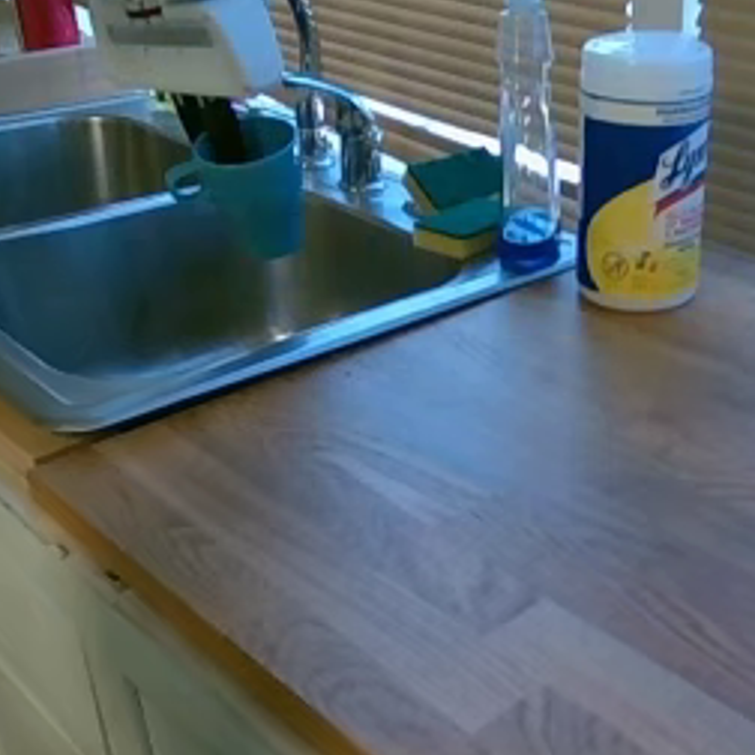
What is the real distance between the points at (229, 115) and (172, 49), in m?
0.066
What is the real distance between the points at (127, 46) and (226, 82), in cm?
12.5
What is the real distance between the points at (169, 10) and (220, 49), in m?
0.045
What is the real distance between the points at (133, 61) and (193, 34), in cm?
10.0
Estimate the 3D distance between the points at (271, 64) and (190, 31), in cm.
6.9
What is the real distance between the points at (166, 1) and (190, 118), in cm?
11.5
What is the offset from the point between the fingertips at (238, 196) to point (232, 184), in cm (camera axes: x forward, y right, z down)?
-2.0, 0.0, -0.5
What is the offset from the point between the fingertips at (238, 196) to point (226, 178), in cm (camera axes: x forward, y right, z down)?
-2.3, -0.4, -0.9
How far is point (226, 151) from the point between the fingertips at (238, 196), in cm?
4.7
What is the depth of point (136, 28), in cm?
93.3
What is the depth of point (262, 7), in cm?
86.9
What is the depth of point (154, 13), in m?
0.887
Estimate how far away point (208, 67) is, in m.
0.895
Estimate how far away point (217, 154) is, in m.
0.970
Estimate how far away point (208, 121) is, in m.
0.951
